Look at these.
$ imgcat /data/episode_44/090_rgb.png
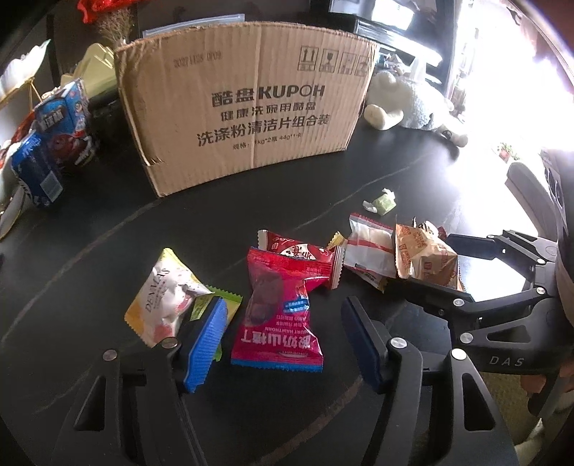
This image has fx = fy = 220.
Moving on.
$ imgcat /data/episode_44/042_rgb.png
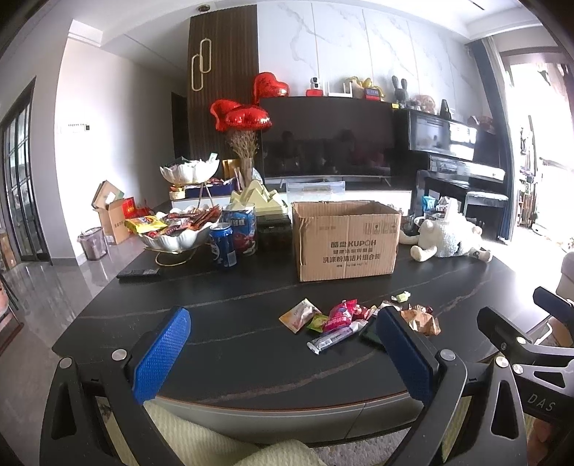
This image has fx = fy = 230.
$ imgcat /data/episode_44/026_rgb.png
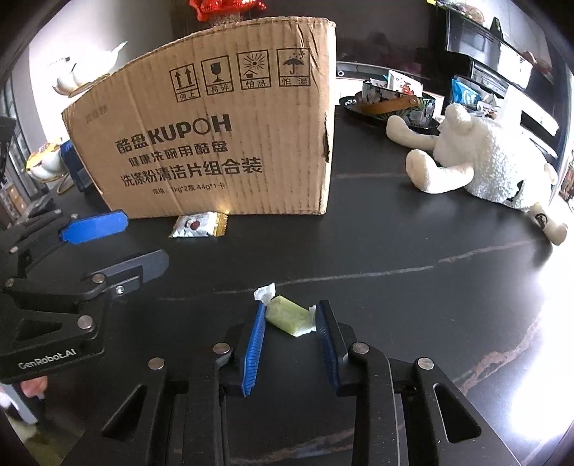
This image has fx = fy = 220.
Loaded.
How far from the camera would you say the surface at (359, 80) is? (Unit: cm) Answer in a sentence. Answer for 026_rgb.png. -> It's about 93.3 cm away.
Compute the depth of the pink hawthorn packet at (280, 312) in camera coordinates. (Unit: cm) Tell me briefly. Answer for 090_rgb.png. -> Around 12.2 cm.
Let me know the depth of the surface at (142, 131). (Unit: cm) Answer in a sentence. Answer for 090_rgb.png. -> It's about 12.5 cm away.
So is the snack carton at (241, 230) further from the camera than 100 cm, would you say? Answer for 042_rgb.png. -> No
